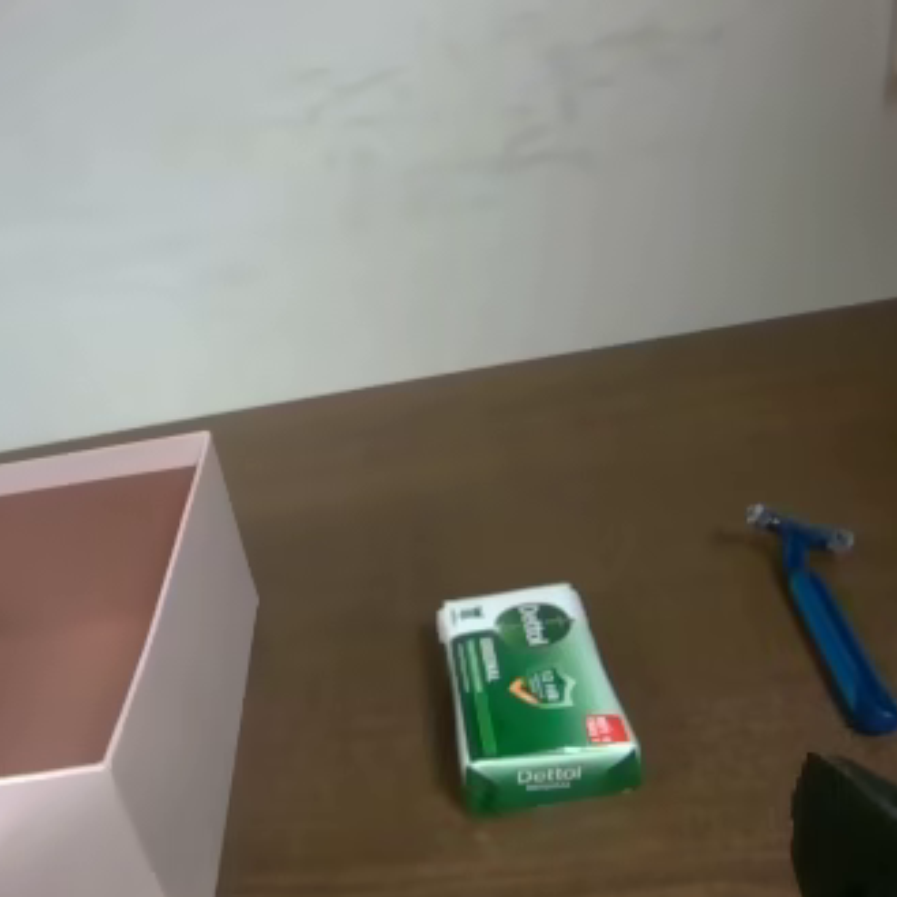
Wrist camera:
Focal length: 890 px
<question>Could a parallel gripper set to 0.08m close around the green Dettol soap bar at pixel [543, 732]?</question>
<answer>Yes.</answer>
